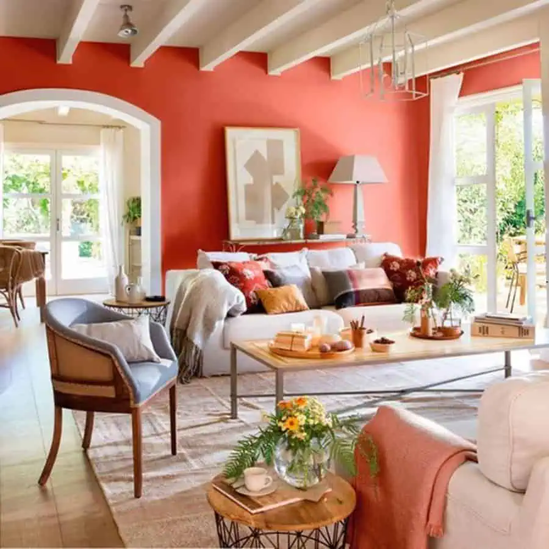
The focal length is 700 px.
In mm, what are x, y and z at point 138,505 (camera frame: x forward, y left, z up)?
(2871, 553, -942)

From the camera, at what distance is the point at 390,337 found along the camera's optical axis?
421cm

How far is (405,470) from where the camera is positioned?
1.83 metres

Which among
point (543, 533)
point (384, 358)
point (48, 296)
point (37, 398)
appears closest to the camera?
point (543, 533)

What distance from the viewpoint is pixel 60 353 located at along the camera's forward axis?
3051mm

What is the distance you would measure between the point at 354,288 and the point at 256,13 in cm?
232

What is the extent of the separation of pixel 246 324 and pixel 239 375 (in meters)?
0.38

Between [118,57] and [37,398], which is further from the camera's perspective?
[118,57]

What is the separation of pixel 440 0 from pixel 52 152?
6980 mm

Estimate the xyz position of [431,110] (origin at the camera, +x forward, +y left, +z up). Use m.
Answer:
(7.42, -1.66, 1.73)

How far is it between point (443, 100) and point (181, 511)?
222 inches

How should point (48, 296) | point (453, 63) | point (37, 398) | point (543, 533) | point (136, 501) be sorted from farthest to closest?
1. point (48, 296)
2. point (453, 63)
3. point (37, 398)
4. point (136, 501)
5. point (543, 533)

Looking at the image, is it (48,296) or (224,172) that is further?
(48,296)

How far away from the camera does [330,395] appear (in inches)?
178

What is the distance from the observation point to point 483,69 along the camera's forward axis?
6.92 metres

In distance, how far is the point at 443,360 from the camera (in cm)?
563

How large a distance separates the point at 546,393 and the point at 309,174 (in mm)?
5981

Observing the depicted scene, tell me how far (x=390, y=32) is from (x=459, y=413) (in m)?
3.14

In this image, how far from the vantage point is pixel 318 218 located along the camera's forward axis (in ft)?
23.5

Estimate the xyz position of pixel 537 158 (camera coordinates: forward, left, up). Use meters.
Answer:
(6.56, -2.45, 1.08)

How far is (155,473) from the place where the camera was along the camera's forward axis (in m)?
3.22

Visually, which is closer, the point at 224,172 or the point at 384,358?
the point at 384,358

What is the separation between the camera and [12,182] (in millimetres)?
10359
